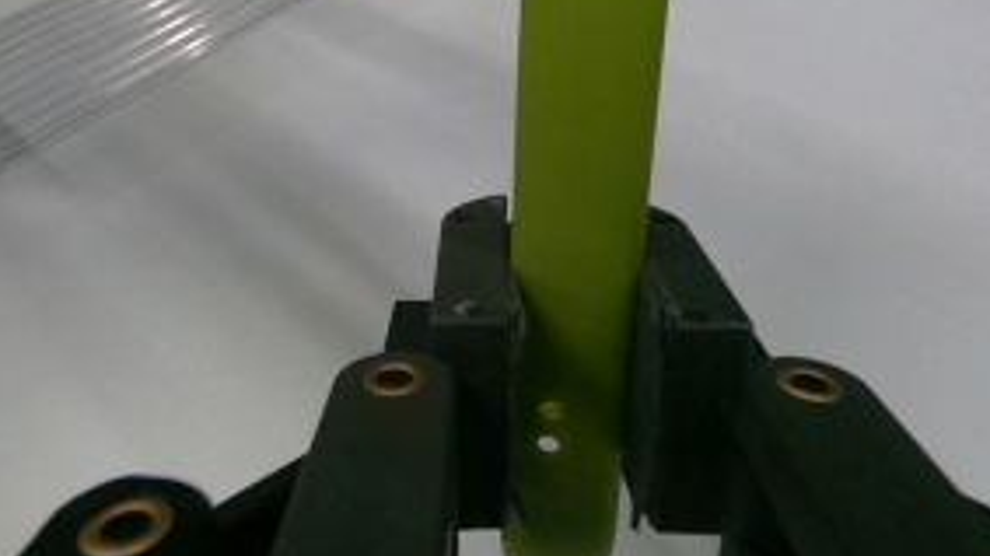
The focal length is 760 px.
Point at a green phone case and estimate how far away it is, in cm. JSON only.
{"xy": [596, 47], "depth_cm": 7.5}
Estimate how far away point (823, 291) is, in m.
0.20
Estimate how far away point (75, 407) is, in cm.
18.9
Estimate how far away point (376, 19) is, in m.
0.31
